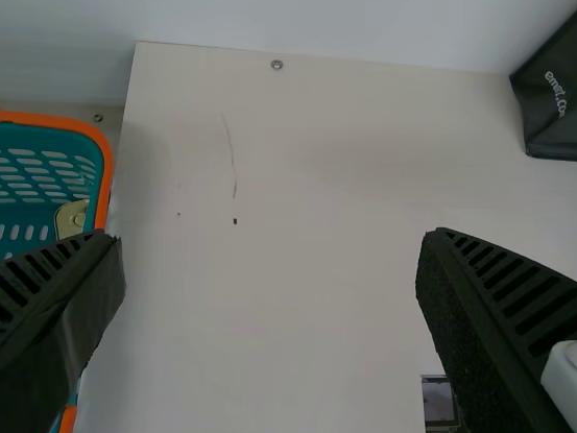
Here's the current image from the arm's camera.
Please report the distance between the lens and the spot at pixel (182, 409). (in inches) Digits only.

14.4

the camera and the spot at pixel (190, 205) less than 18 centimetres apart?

Nope

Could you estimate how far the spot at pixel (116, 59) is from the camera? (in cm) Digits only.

51.7

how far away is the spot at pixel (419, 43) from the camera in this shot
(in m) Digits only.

0.490

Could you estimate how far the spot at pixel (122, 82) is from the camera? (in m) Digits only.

0.558

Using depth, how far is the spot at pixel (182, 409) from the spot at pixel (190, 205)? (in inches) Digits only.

7.6

